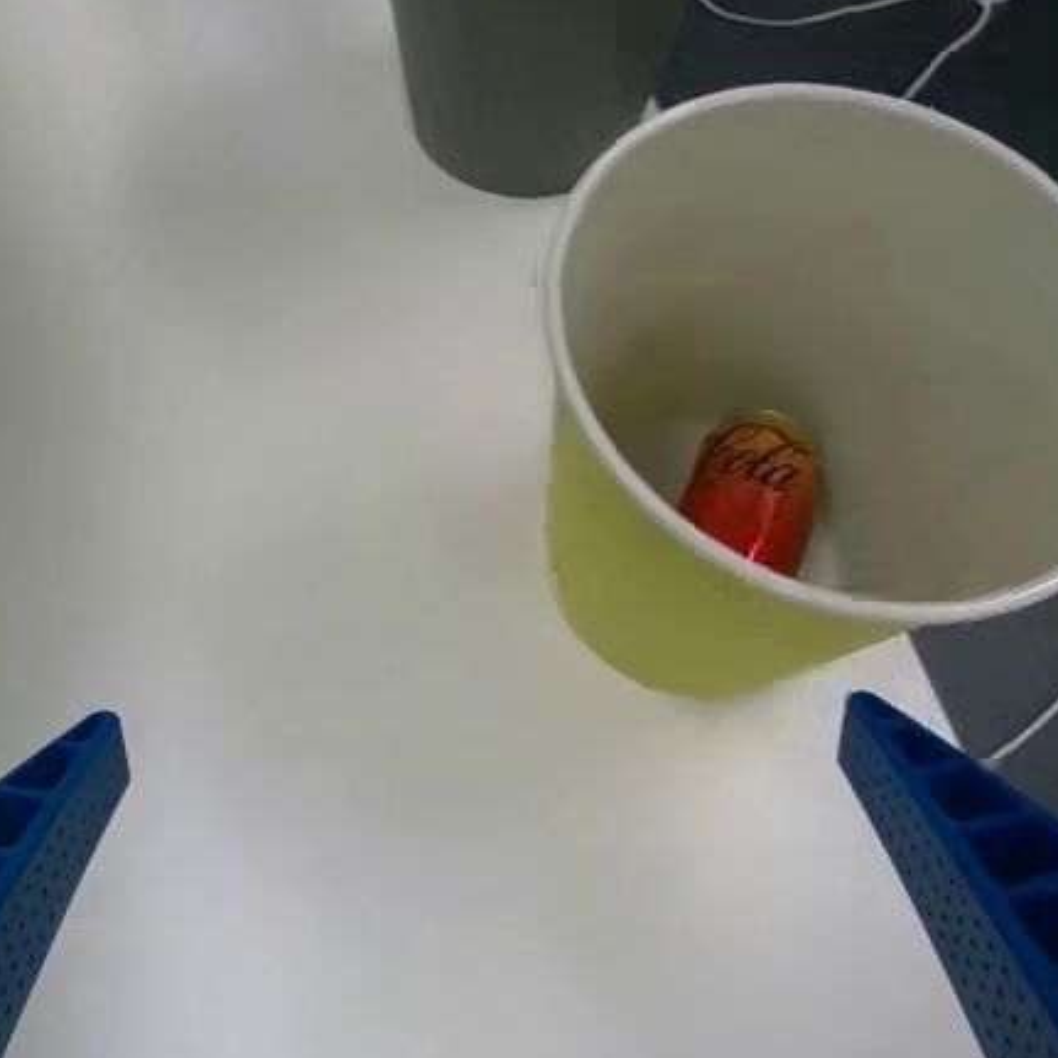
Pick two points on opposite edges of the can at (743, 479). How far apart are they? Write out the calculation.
Physical span ≈ 6.1 cm
Endpoints: (699, 459), (815, 512)
Apparent span = √((815 - 699)² + (512 - 459)²) = 128 px
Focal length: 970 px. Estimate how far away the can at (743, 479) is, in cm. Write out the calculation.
Distance from the camera = focal length × physical span / apparent span = 970 × 6.1 / 128 = 46.2 cm
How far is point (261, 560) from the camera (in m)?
0.51
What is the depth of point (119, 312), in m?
0.57
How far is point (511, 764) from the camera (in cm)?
47.2
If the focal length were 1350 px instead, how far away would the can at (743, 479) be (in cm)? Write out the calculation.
Distance from the camera = focal length × physical span / apparent span = 1350 × 6.1 / 128 = 64.3 cm
